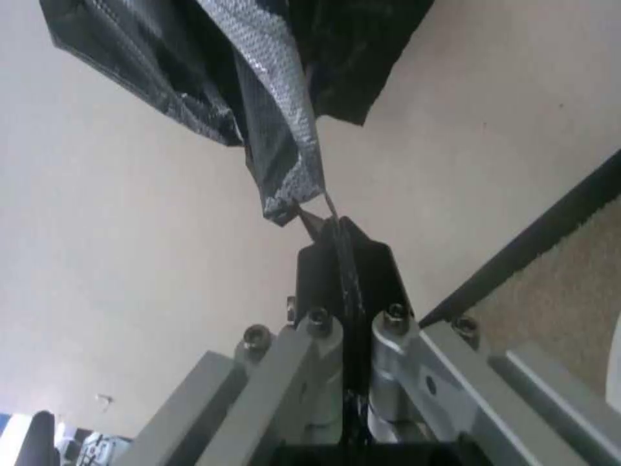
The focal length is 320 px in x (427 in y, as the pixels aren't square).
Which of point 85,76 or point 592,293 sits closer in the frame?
point 85,76

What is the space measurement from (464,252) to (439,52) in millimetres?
292

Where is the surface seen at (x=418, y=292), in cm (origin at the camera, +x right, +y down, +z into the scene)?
(20.4, 8.5, 60.1)

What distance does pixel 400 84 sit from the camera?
0.369m

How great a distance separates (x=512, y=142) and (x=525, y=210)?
115 mm

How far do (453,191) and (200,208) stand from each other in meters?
0.371

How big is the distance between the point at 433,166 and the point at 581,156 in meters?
0.196

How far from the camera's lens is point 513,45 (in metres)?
0.341

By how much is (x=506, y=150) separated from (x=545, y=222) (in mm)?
154

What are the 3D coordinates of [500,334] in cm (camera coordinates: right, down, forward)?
(35.6, 14.4, 59.3)

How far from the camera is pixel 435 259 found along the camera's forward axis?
1.807 ft

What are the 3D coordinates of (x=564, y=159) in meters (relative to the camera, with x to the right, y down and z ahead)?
(0.342, -0.075, 0.423)

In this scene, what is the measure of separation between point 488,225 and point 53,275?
734mm

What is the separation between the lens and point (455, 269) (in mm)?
573

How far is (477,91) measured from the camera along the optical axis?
1.223 feet

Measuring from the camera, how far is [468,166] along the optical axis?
17.17 inches

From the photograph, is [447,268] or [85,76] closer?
[85,76]

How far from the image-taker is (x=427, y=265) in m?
0.558

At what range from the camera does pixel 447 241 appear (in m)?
0.525

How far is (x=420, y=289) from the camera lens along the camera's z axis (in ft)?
1.960
